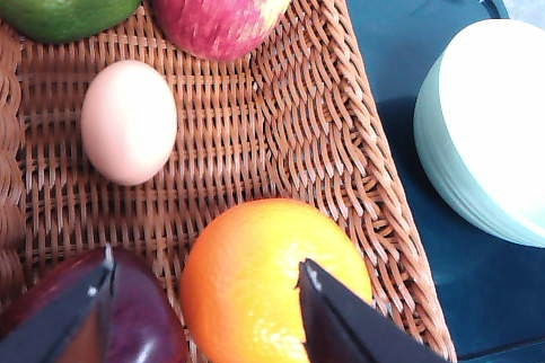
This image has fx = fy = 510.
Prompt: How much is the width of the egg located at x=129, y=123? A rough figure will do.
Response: 4 cm

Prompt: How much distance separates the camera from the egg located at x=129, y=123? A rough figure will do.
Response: 22 cm

